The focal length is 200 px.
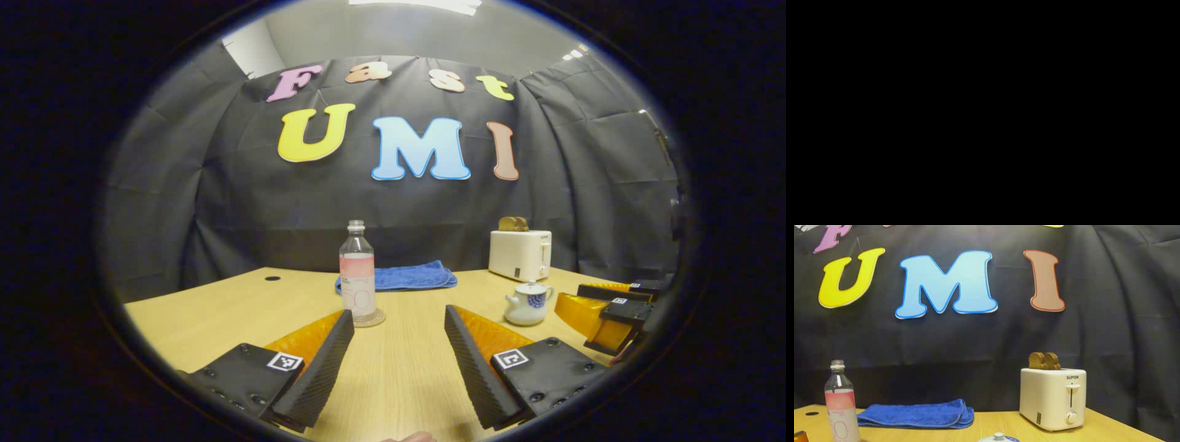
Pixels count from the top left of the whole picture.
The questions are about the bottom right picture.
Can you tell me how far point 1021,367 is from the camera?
646 millimetres

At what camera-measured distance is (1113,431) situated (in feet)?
1.169

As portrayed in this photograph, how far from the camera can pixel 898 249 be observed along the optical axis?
0.699 m

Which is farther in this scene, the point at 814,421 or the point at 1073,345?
the point at 1073,345

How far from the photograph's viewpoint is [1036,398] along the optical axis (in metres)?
0.463

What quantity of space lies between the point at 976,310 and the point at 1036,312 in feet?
0.694

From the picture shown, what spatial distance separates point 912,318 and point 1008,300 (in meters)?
0.329

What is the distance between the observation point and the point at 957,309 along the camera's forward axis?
2.157ft

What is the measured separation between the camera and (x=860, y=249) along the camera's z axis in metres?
0.688

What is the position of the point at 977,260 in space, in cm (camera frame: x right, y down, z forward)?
(-2.7, -32.0, 71.1)

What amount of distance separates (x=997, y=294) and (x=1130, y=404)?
2.111 ft

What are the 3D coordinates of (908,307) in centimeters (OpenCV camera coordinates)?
(-26.3, -10.9, 64.2)

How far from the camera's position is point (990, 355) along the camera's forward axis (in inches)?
25.25

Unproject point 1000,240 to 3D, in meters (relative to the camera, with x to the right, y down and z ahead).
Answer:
(0.064, -0.444, 0.747)

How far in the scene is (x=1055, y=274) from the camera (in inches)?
29.21

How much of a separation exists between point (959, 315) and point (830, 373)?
54.3cm

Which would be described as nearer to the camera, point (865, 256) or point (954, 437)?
point (954, 437)

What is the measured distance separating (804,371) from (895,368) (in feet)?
1.415

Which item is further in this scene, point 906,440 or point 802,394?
point 802,394

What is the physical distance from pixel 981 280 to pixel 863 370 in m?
0.547

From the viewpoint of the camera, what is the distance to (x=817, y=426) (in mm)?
348
